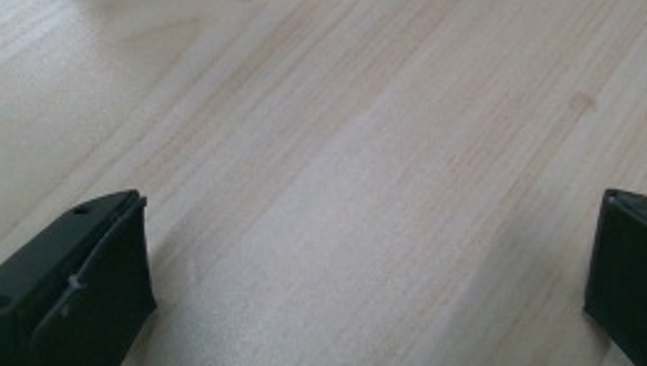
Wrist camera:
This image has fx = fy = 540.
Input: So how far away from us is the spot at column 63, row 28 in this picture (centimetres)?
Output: The depth is 13.2 centimetres.
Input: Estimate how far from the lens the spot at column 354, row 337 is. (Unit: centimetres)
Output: 10.0 centimetres.
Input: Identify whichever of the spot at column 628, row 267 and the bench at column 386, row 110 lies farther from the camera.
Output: The bench at column 386, row 110 is farther.
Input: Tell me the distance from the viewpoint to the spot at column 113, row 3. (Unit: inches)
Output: Roughly 5.4 inches from the viewpoint.
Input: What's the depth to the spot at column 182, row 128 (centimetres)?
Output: The camera is 12.0 centimetres from the spot at column 182, row 128.
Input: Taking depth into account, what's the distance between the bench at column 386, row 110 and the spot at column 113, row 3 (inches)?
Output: My estimate is 2.9 inches.
